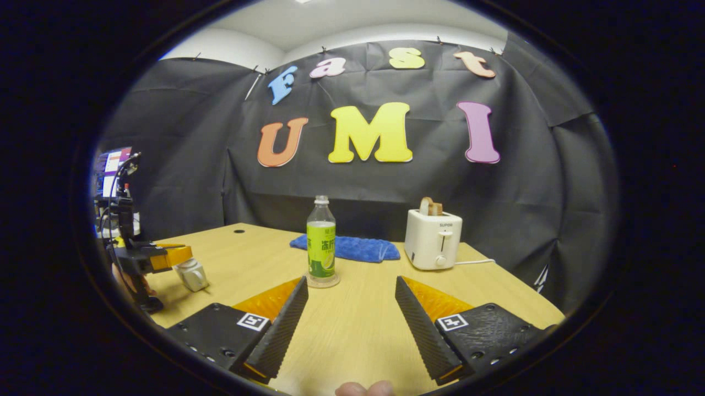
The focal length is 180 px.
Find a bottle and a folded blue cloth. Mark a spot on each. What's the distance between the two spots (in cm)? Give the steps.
Bottle: pixel (321, 241), depth ≈ 35.2 cm
Folded blue cloth: pixel (358, 248), depth ≈ 56.4 cm
Difference in the image plane ≈ 11.5 cm
Depth difference = 56.4 - 35.2 = 21.2 cm
Straight-line distance = √(difference in the image plane² + depth difference²) = √(11.5² + 21.2²) = 24.1 cm
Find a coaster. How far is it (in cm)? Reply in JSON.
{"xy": [322, 284], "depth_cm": 35.8}
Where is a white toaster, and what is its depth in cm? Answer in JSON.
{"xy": [433, 240], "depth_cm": 40.0}
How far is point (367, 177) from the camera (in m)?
0.697
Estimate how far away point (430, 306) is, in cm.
8.8
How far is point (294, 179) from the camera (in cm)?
80.2
